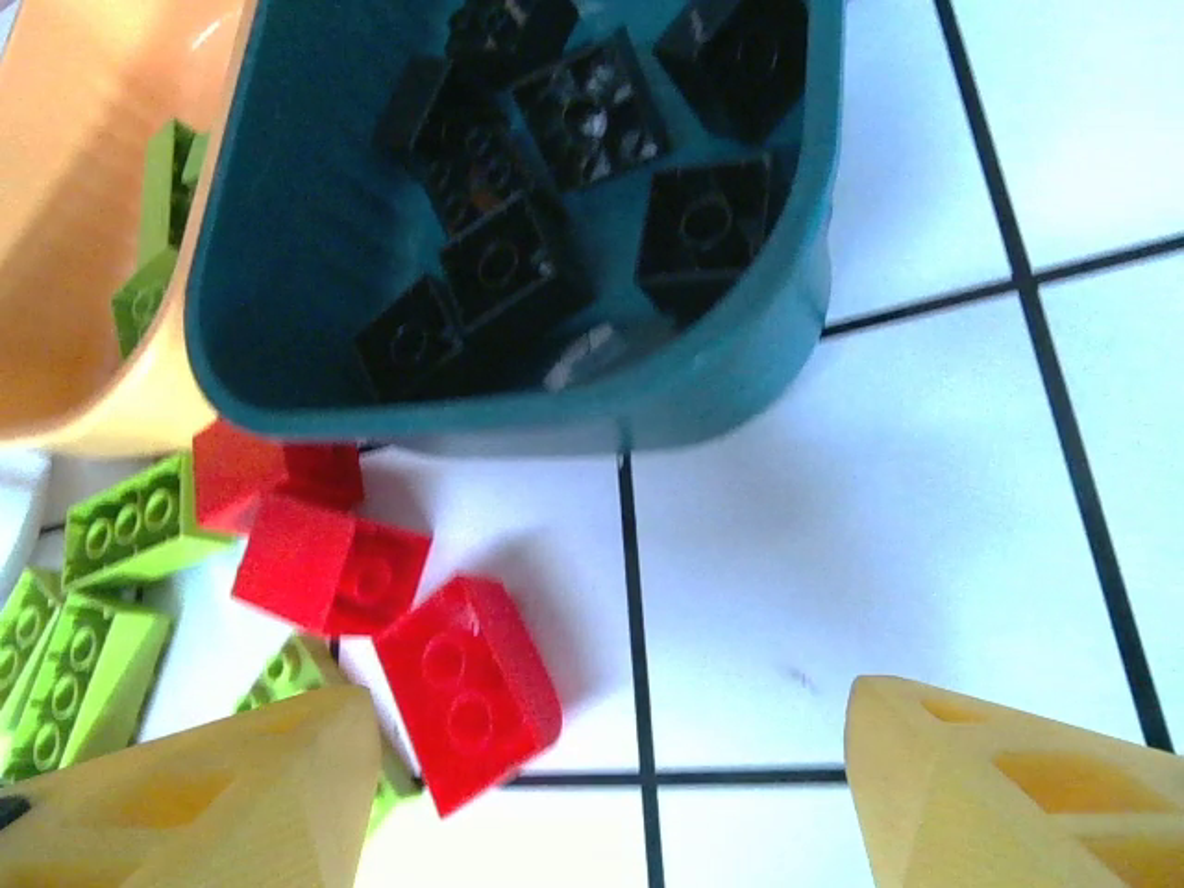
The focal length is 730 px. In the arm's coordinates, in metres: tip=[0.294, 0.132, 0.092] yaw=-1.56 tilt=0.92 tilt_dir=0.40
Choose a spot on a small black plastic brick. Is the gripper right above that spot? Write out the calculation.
Small black plastic brick: at (589, 111)
Spot straight below the gripper: (770, 721)
Error right in the picture ≈ -0.023 m
Error up in the picture ≈ 0.154 m
Picture right, in the arm's axes = (cos(yaw), sin(yaw)) = (cos(-1.56), sin(-1.56)) = (0.011, -1.000)
Picture up, in the arm's axes = (-sin(yaw), cos(yaw)) = (1.000, 0.011)
Move = error right × picture right + error up × picture up = -0.023 × (0.011, -1.000) + 0.154 × (1.000, 0.011) = (0.154, 0.025) m
Target = tip + move = (0.294, 0.132) + (0.154, 0.025) = (0.448, 0.157) m
Distance to move = √(0.154² + 0.025²) = 0.156 m
Lined up (within 0.02 m)? 0.156 ≥ 0.02, so no
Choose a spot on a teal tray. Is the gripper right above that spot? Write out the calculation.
Teal tray: at (319, 230)
Spot straight below the gripper: (770, 721)
Error right in the picture ≈ -0.110 m
Error up in the picture ≈ 0.142 m
Picture right, in the arm's axes = (cos(yaw), sin(yaw)) = (cos(-1.56), sin(-1.56)) = (0.011, -1.000)
Picture up, in the arm's axes = (-sin(yaw), cos(yaw)) = (1.000, 0.011)
Move = error right × picture right + error up × picture up = -0.110 × (0.011, -1.000) + 0.142 × (1.000, 0.011) = (0.141, 0.112) m
Target = tip + move = (0.294, 0.132) + (0.141, 0.112) = (0.435, 0.244) m
Distance to move = √(0.141² + 0.112²) = 0.180 m
Lined up (within 0.02 m)? 0.180 ≥ 0.02, so no
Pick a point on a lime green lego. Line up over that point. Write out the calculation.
Lime green lego: at (134, 535)
Spot straight below the gripper: (770, 721)
Error right in the picture ≈ -0.204 m
Error up in the picture ≈ 0.063 m
Picture right, in the arm's axes = (cos(yaw), sin(yaw)) = (cos(-1.56), sin(-1.56)) = (0.011, -1.000)
Picture up, in the arm's axes = (-sin(yaw), cos(yaw)) = (1.000, 0.011)
Move = error right × picture right + error up × picture up = -0.204 × (0.011, -1.000) + 0.063 × (1.000, 0.011) = (0.061, 0.205) m
Target = tip + move = (0.294, 0.132) + (0.061, 0.205) = (0.355, 0.337) m
Distance to move = √(0.061² + 0.205²) = 0.214 m
Already lined up (within 0.02 m)? 0.214 ≥ 0.02, so no
